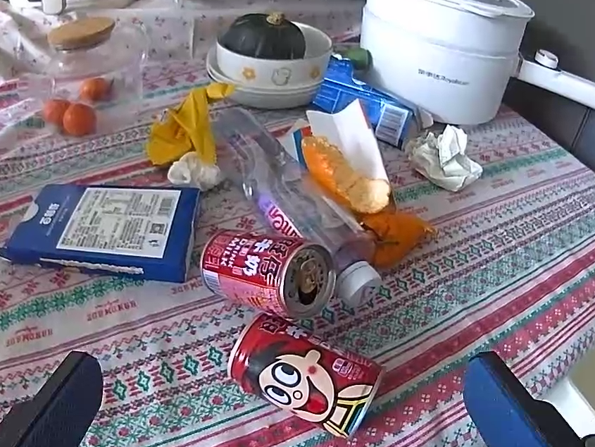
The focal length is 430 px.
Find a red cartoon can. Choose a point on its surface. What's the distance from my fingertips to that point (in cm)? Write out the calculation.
Where the fingertips would meet: pixel (285, 343), depth: about 13.1 cm
Red cartoon can: pixel (304, 383), depth: about 23.1 cm
Ahead = object depth - fingertip depth = 23.1 - 13.1 = 10.0 cm
Right of the fingertips: about 1.0 cm
Down from the fingertips: about 5.1 cm
Distance = sqrt(ahead^2 + right^2 + down^2) = sqrt(10.0^2 + 1.0^2 + 5.1^2) = 11.3 cm
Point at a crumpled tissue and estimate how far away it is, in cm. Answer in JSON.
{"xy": [445, 158], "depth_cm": 41.0}
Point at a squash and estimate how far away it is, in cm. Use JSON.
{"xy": [262, 37], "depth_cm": 46.8}
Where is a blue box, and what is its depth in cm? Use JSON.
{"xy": [109, 232], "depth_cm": 33.0}
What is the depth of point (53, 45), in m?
0.41
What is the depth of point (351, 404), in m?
0.22
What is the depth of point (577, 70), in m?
0.58
